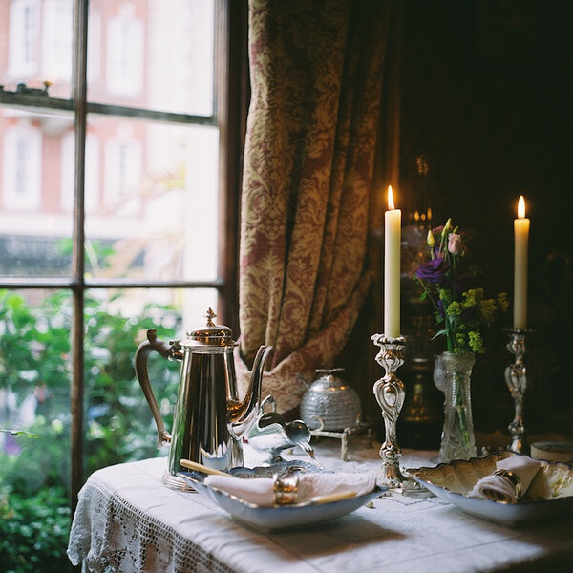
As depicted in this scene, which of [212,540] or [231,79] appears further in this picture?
[231,79]

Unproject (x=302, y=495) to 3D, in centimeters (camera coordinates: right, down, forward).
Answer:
(2, 29, 95)

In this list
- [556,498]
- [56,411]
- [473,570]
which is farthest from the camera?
[56,411]

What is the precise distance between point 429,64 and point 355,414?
850 millimetres

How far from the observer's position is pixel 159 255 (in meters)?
1.63

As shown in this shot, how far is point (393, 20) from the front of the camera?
1.63 m

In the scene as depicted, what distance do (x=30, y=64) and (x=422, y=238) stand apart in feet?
2.99

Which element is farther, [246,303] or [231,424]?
[246,303]

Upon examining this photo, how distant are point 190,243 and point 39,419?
0.53 metres

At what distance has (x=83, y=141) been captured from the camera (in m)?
1.51

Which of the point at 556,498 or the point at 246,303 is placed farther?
the point at 246,303

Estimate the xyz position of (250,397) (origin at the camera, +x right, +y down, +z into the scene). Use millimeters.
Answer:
(-60, 185, 1159)

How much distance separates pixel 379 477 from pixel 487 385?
0.61 metres

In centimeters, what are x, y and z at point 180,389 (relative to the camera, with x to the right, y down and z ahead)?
(-17, 17, 113)

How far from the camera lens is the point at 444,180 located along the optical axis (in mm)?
1656

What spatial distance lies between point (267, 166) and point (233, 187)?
0.69 ft

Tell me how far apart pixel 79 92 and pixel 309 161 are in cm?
52

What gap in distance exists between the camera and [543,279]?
69.8 inches

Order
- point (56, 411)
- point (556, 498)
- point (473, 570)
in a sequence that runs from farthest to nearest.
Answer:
point (56, 411), point (556, 498), point (473, 570)

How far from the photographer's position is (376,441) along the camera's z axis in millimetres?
1479

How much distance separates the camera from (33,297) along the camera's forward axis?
1.47 metres

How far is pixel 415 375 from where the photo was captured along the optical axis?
1440 mm

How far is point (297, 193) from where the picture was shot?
5.26 feet
